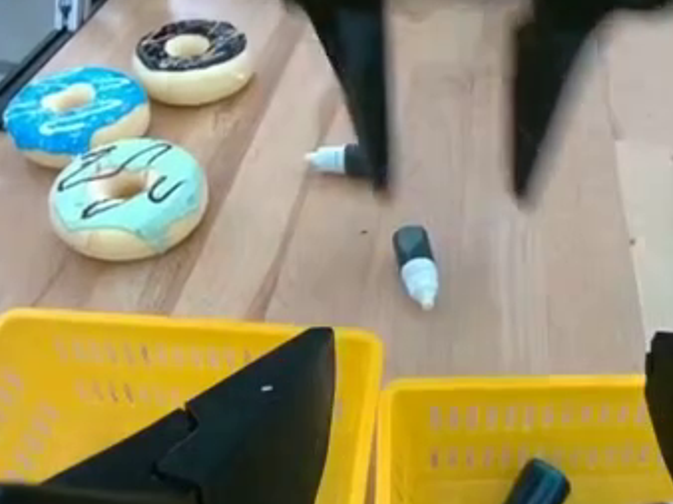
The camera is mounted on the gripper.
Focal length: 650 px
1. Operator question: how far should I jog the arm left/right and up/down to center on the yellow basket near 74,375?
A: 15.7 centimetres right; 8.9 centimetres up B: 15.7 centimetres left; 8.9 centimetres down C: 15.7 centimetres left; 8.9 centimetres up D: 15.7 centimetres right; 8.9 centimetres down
B
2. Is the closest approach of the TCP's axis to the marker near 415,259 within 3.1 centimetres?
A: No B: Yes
A
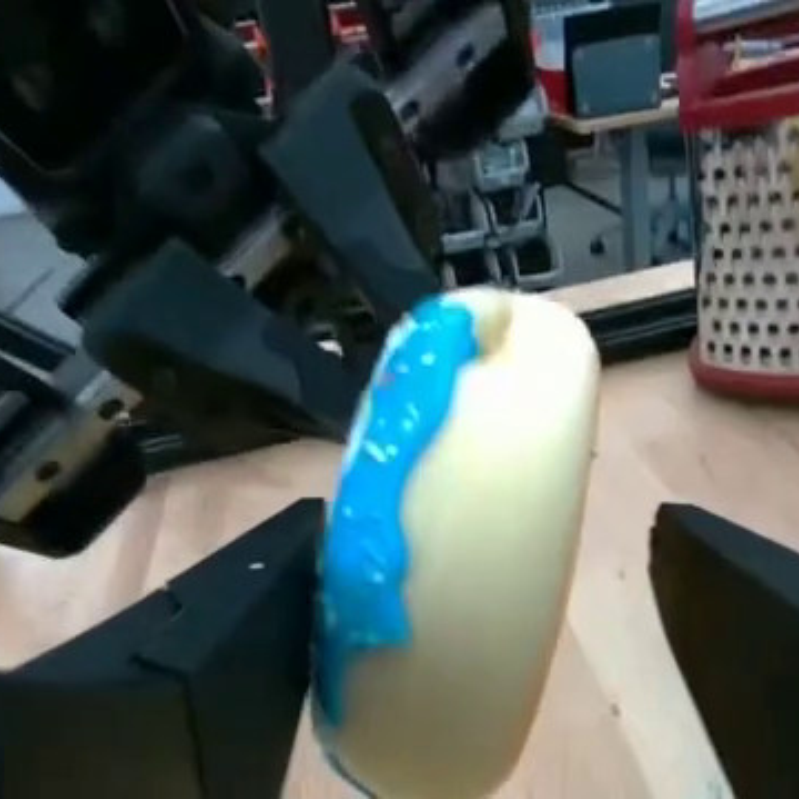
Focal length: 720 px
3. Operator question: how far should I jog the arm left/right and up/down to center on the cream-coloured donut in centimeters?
0.6 centimetres left; 1.6 centimetres up.
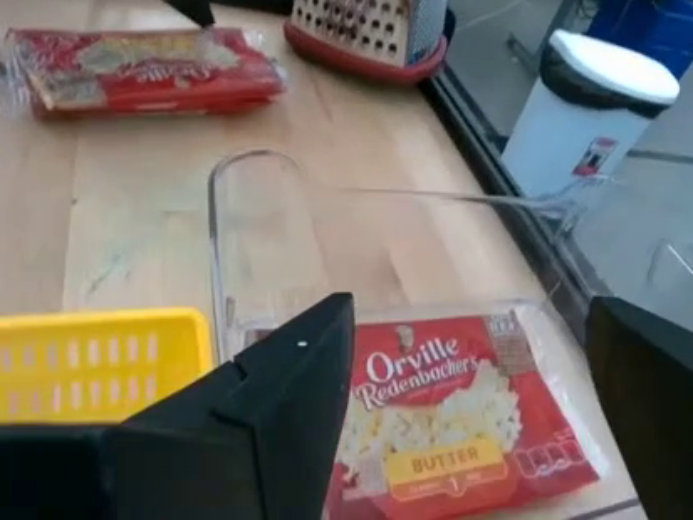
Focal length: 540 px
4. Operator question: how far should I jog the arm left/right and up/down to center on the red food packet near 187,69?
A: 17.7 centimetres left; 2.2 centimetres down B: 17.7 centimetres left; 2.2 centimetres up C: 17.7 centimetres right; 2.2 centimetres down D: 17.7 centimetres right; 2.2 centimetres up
B
